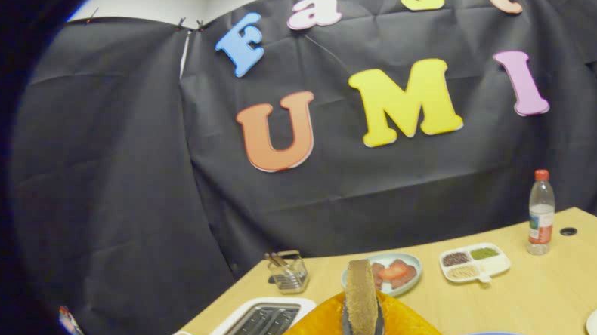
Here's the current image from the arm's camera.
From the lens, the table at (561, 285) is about 0.188 m away.
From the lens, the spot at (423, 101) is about 0.732 m away.
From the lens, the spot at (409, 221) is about 0.769 m away.
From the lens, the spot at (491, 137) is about 0.635 m away.
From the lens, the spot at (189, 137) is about 1.004 m away.
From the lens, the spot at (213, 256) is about 0.956 m away.
